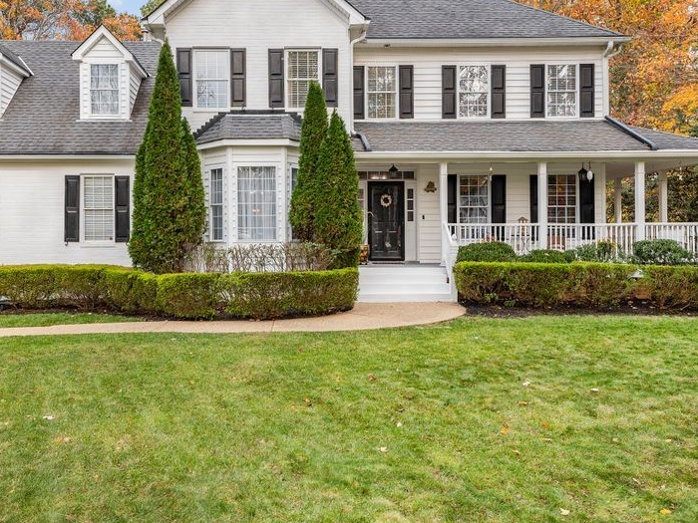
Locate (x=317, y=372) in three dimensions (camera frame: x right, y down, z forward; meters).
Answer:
(-0.38, 1.27, 6.11)

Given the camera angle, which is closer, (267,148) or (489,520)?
(489,520)

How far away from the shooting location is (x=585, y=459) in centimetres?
438

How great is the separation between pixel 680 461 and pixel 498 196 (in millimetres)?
10924

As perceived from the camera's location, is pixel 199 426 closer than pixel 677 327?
Yes

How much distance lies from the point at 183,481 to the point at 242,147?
870 cm

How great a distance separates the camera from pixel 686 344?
7.49 metres

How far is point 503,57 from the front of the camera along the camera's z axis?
1456 centimetres

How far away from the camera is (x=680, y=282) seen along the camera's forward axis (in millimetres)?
10639

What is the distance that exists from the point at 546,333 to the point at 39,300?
972 centimetres

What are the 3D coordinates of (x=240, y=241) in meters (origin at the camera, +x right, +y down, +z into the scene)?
(-2.48, -0.46, 11.69)

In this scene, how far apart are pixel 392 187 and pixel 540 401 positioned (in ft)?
31.8

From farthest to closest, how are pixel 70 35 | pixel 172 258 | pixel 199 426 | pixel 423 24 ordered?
pixel 70 35, pixel 423 24, pixel 172 258, pixel 199 426

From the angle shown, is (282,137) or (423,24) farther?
(423,24)

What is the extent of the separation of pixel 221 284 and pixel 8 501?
5833 mm

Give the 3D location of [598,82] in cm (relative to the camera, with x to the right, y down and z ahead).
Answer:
(667, -488, 1487)

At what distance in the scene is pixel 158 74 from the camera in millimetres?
10126

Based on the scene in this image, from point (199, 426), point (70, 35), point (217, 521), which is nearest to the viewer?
point (217, 521)

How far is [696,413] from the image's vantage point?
17.2 ft

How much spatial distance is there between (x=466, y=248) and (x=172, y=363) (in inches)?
296

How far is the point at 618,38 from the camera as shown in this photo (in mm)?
14402

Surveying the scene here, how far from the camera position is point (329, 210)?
1054 cm

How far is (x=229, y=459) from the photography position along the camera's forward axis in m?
4.16
